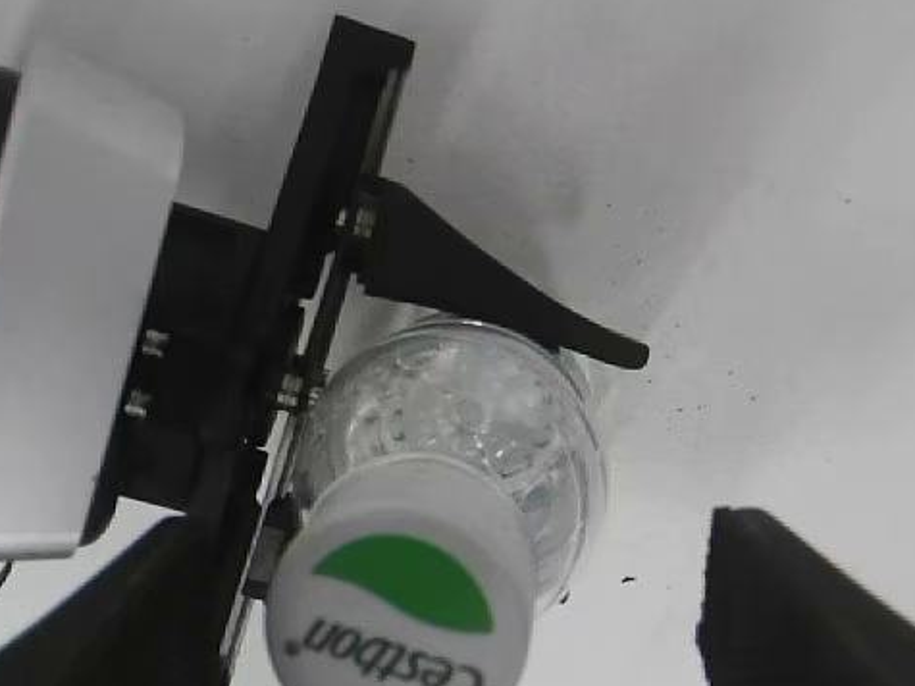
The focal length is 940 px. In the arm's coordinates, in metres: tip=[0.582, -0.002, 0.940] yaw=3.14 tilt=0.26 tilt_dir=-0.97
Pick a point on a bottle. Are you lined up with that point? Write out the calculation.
Bottle: pixel (451, 482)
Spot straight below the gripper: (461, 583)
Error right in the image ≈ -0.001 m
Error up in the image ≈ 0.014 m
Image right, in the arm's axes = (cos(yaw), sin(yaw)) = (cos(3.14), sin(3.14)) = (-1.000, 0.002)
Image up, in the arm's axes = (-sin(yaw), cos(yaw)) = (-0.002, -1.000)
Move = error right × image right + error up × image up = -0.001 × (-1.000, 0.002) + 0.014 × (-0.002, -1.000) = (0.001, -0.014) m
New position = tip + move = (0.582, -0.002) + (0.001, -0.014) = (0.583, -0.016) m
Length of the move = √(0.001² + (-0.014)²) = 0.014 m
Lined up (within 0.02 m)? 0.014 < 0.02, so yes
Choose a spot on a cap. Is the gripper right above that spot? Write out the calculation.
Cap: pixel (399, 611)
Spot straight below the gripper: (461, 583)
Error right in the image ≈ -0.005 m
Error up in the image ≈ 0.003 m
Image right, in the arm's axes = (cos(yaw), sin(yaw)) = (cos(3.14), sin(3.14)) = (-1.000, 0.002)
Image up, in the arm's axes = (-sin(yaw), cos(yaw)) = (-0.002, -1.000)
Move = error right × image right + error up × image up = -0.005 × (-1.000, 0.002) + 0.003 × (-0.002, -1.000) = (0.005, -0.003) m
New position = tip + move = (0.582, -0.002) + (0.005, -0.003) = (0.587, -0.005) m
Length of the move = √(0.005² + (-0.003)²) = 0.006 m
Lined up (within 0.02 m)? 0.006 < 0.02, so yes
